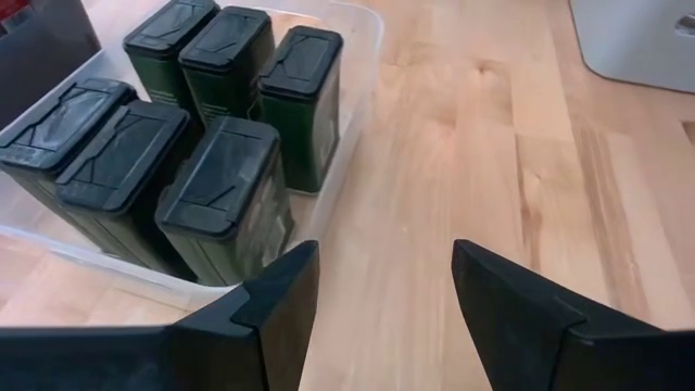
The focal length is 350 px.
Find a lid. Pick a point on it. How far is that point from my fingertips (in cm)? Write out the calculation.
Where the fingertips would meet: at (382, 261), depth ≈ 11.0 cm
Lid: at (102, 180), depth ≈ 13.1 cm
Ahead = object depth - fingertip depth = 13.1 - 11.0 = 2.1 cm
Right of the fingertips ≈ -10.3 cm
Down from the fingertips ≈ -2.6 cm
Total distance = sqrt(ahead^2 + right^2 + down^2) = sqrt(2.1^2 + (-10.3)^2 + (-2.6)^2) = 10.8 cm
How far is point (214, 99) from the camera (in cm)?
19.1
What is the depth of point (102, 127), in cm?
15.1
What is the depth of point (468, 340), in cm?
18.5
